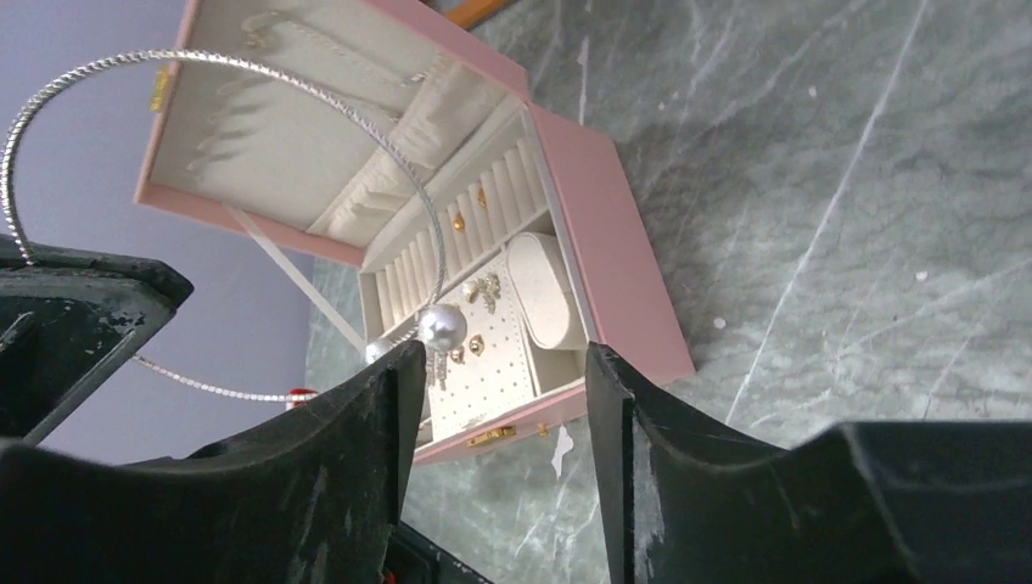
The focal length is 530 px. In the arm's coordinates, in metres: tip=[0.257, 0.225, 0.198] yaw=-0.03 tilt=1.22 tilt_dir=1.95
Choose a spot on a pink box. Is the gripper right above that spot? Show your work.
Pink box: pixel (256, 151)
Where the gripper would land: (782, 367)
Error right in the picture ≈ -0.259 m
Error up in the picture ≈ 0.147 m
Picture right, in the arm's axes = (cos(yaw), sin(yaw)) = (cos(-0.03), sin(-0.03)) = (1.000, -0.030)
Picture up, in the arm's axes = (-sin(yaw), cos(yaw)) = (0.030, 1.000)
Move = error right · picture right + error up · picture up = -0.259 · (1.000, -0.030) + 0.147 · (0.030, 1.000) = (-0.255, 0.155) m
New position = tip + move = (0.257, 0.225) + (-0.255, 0.155) = (0.002, 0.380) m
Distance to move = √((-0.255)² + 0.155²) = 0.298 m
Lined up (within 0.02 m)? 0.298 ≥ 0.02, so no
